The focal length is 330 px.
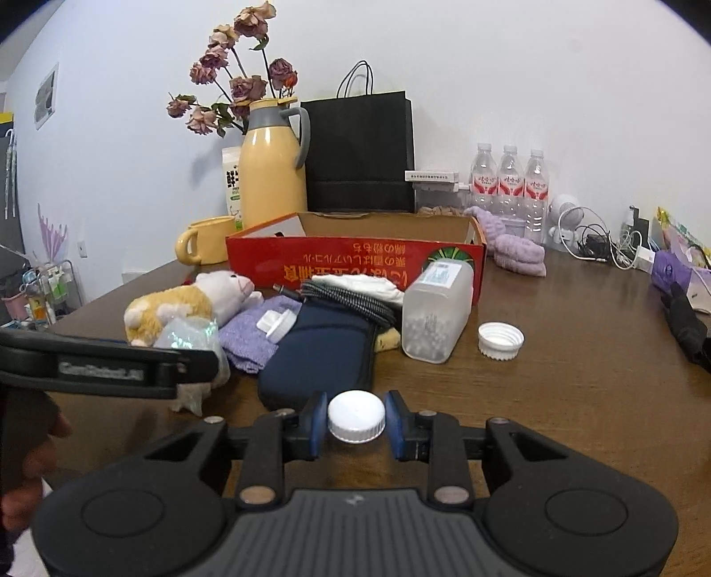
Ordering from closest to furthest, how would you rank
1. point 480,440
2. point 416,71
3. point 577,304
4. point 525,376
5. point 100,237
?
point 480,440
point 525,376
point 577,304
point 416,71
point 100,237

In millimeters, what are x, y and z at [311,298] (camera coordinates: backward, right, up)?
(-274, -37, 19)

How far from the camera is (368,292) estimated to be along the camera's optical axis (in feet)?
0.87

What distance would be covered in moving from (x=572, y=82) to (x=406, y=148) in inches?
18.49

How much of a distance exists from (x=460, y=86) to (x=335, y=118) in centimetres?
30.4

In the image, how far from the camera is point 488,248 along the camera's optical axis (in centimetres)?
53.5

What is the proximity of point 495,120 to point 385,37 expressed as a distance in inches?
13.31

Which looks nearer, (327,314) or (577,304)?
(327,314)

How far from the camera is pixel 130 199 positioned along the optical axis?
39.53 inches

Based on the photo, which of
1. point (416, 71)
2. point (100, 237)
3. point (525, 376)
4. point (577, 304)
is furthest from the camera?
point (100, 237)

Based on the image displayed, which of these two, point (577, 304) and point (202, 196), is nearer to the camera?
point (577, 304)

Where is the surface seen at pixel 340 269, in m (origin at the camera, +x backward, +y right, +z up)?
(-0.380, -0.018, 0.059)

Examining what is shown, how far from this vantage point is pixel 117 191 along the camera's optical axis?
1.01m

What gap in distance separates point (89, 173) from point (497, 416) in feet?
5.58

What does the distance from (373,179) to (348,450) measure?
603mm

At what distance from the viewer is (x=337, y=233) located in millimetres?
593

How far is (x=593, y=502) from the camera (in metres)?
0.04

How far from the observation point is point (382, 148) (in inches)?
24.28

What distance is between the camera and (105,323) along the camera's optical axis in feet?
1.14

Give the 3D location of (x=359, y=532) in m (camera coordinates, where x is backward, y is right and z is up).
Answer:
(-0.047, 0.001, -0.035)

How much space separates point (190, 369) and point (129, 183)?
1.27 meters

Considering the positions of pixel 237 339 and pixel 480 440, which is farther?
pixel 237 339

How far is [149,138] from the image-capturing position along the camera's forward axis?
0.87 metres
